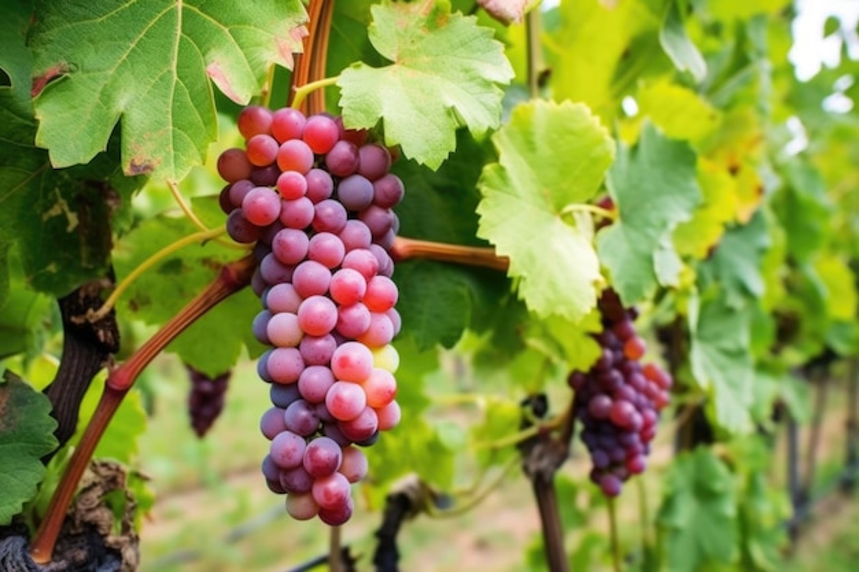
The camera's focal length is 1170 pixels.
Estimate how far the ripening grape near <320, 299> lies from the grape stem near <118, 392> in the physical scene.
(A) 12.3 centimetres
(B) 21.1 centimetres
(A) 12.3 centimetres

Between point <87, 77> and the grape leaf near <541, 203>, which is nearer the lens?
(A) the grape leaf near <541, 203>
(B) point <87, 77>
(B) point <87, 77>

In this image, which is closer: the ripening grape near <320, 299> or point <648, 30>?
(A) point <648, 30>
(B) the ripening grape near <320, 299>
(B) the ripening grape near <320, 299>

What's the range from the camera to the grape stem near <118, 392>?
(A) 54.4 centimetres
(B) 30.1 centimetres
(A) 54.4 centimetres

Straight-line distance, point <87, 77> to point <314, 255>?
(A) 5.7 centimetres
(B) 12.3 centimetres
(B) 12.3 centimetres

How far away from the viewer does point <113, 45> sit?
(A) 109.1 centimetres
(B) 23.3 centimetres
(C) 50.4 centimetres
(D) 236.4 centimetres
(C) 50.4 centimetres

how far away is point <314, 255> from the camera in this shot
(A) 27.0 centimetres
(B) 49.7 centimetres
(B) 49.7 centimetres

